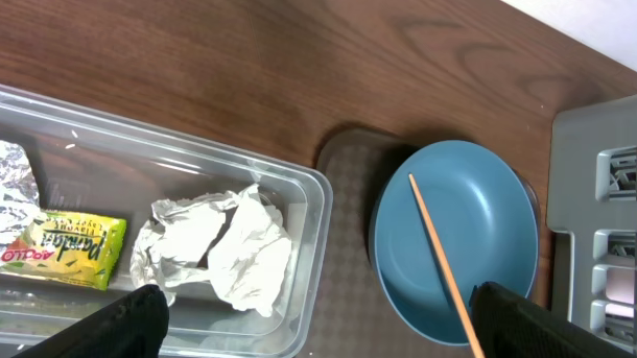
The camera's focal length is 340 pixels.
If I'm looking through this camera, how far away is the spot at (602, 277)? Its depth is about 38.1 centimetres.
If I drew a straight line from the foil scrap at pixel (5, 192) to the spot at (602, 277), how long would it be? I get 57.8 centimetres.
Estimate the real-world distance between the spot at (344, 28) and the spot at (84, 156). That's roughly 28.6 centimetres.
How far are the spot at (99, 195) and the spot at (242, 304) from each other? Around 15.0 centimetres, point to point.
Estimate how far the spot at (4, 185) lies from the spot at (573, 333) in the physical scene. I get 33.6 centimetres.
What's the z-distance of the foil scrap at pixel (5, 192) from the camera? About 24.6 centimetres from the camera.
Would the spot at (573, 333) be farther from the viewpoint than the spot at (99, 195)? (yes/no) no
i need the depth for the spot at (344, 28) Somewhere near 37.9 centimetres.
